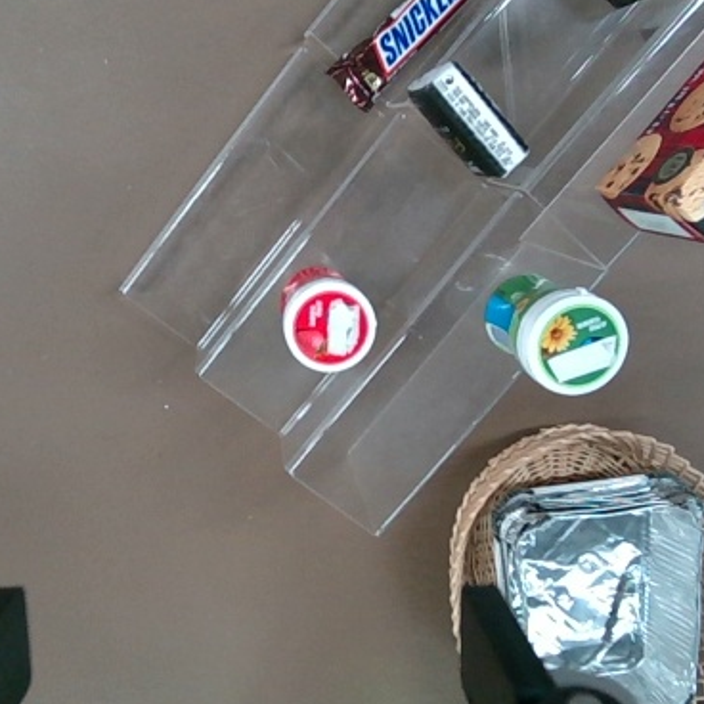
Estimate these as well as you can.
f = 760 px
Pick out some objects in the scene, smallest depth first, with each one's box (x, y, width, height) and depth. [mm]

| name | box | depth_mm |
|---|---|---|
| white green round container | [484, 274, 145, 122] | 376 |
| white round object | [515, 289, 114, 107] | 380 |
| red white round container | [281, 268, 96, 105] | 396 |
| small black box | [407, 61, 121, 117] | 401 |

